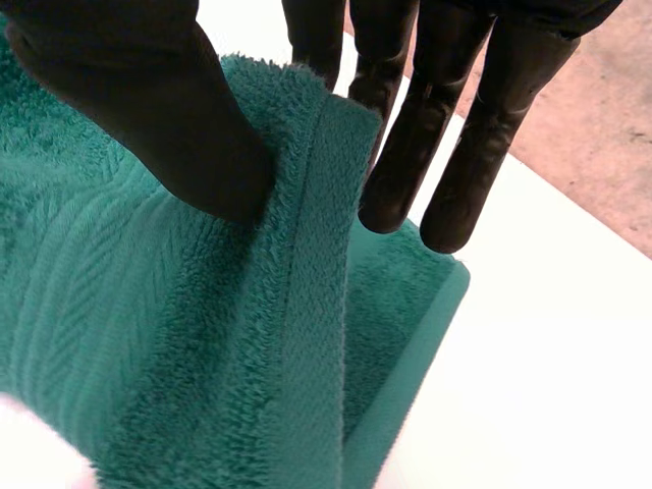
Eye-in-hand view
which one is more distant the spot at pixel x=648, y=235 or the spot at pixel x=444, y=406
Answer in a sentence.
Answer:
The spot at pixel x=648, y=235 is farther.
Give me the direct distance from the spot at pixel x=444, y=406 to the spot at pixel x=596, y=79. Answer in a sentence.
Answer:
I'd say 44 cm.
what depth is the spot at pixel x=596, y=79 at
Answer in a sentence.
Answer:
It's roughly 50 cm from the lens.
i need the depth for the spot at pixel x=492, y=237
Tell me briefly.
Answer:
Close to 48 cm.
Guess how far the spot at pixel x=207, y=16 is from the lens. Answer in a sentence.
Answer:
I'd say 56 cm.
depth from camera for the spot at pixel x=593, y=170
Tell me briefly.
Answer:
About 54 cm from the camera.
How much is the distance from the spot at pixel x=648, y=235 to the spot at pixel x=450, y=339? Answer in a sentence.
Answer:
It comes to 34 cm.
